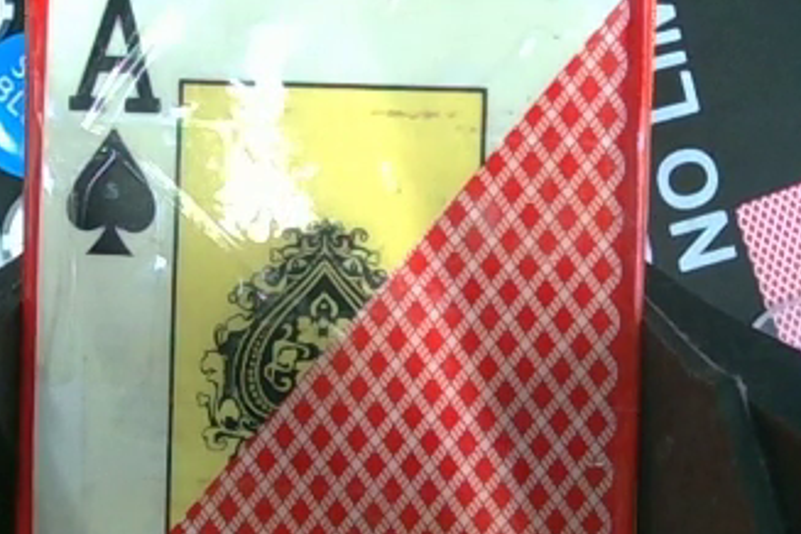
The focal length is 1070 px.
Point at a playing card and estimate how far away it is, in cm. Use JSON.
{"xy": [295, 77], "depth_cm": 10.8}
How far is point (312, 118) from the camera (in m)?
0.108
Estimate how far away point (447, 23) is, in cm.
10.7
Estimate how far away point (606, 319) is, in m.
0.106
